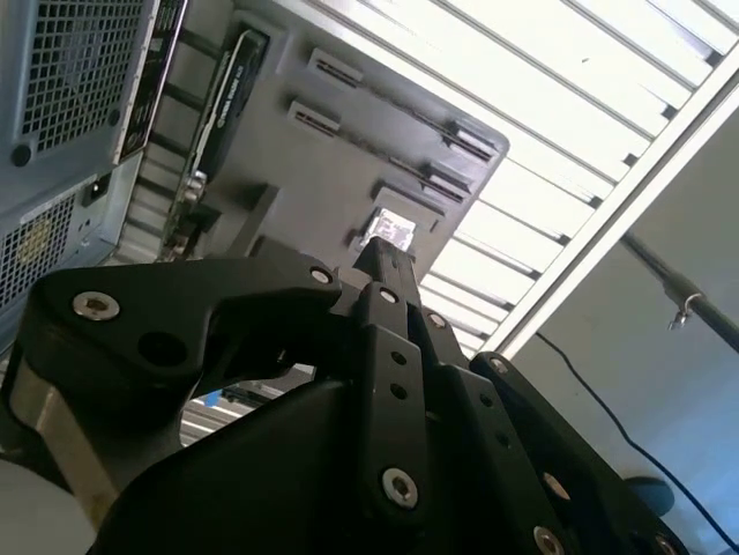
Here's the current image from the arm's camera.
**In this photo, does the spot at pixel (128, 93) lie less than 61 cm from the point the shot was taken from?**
yep

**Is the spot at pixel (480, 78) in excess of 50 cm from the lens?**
nope

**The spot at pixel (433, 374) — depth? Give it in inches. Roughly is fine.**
4

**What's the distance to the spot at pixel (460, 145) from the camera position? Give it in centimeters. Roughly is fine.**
32

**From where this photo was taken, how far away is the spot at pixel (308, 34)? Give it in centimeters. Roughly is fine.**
30

